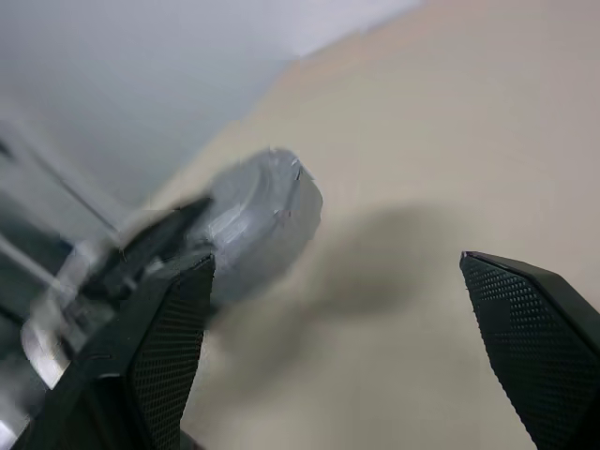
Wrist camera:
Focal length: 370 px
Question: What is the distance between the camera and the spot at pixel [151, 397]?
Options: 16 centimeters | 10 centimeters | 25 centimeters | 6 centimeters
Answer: 6 centimeters

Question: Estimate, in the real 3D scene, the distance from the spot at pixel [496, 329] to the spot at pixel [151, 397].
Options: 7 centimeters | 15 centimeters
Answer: 7 centimeters

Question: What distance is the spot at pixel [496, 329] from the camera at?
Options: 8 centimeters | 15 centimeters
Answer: 8 centimeters

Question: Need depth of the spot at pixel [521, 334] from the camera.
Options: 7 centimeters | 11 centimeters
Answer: 7 centimeters

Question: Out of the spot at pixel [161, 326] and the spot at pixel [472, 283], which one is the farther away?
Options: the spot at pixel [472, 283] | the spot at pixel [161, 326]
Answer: the spot at pixel [472, 283]

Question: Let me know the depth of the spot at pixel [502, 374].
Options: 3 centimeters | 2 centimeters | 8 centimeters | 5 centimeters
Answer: 8 centimeters

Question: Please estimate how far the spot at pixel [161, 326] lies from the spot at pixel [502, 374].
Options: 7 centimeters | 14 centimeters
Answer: 7 centimeters

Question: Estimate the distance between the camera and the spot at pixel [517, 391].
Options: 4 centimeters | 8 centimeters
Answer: 8 centimeters

